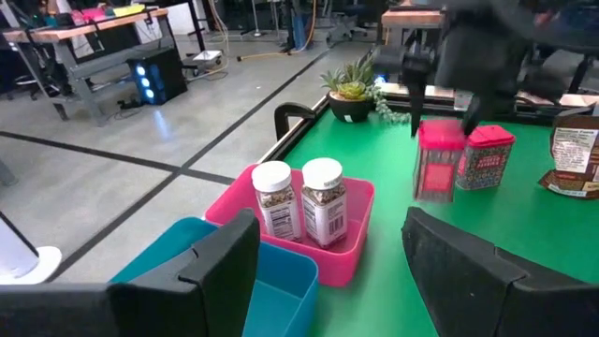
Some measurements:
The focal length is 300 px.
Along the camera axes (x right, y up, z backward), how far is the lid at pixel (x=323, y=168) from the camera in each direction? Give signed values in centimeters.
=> [2.5, 0.2, -36.0]
